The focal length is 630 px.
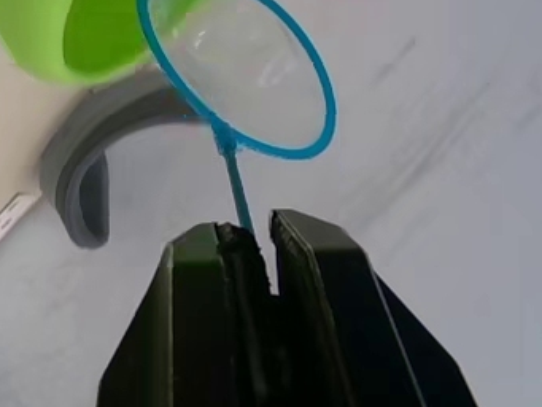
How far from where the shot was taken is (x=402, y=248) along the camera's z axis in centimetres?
60.4

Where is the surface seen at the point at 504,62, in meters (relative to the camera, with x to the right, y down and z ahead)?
(0.211, -0.128, 0.606)

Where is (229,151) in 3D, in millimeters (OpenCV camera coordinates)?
(-12, -14, 175)

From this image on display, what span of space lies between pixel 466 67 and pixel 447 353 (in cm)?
57.6

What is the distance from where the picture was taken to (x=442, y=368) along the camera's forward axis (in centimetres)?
6.6

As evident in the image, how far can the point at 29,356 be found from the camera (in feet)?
2.094

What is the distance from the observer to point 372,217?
0.604 metres

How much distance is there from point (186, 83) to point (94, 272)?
0.488 meters

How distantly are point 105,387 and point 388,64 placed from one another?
0.555m

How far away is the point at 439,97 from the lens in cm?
60.3

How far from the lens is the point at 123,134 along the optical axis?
1.565 feet

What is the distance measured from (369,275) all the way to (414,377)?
0.043 ft

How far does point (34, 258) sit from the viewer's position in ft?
2.045

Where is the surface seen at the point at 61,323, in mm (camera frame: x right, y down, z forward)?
(-221, 127, 631)

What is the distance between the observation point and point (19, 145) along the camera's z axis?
1.421ft

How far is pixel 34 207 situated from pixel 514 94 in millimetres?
471

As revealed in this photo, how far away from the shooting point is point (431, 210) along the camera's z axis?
23.82 inches
